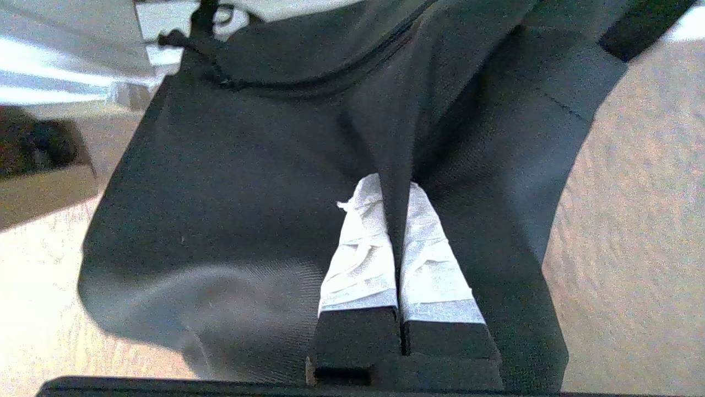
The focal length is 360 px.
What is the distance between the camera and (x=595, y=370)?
2.220 feet

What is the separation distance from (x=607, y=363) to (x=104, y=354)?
0.847m

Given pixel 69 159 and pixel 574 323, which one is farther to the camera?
pixel 574 323

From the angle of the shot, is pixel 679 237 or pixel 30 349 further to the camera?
pixel 679 237

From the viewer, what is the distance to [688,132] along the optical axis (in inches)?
24.12

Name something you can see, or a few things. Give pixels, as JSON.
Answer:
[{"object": "black garment", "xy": [232, 187]}]

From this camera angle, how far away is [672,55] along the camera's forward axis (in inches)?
21.93

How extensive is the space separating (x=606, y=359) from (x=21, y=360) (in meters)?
0.943

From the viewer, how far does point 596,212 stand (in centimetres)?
61.0

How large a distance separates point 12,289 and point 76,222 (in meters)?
0.114

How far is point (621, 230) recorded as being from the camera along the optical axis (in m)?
0.628

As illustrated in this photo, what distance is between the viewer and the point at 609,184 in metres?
0.604

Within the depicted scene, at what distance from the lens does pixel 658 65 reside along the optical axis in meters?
0.567

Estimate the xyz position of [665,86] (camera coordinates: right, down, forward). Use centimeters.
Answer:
(49.9, -18.9, 58.4)

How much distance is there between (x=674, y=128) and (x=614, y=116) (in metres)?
0.123

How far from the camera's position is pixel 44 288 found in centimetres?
45.7

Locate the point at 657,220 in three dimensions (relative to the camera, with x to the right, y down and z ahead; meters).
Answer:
(0.537, 0.032, 0.642)
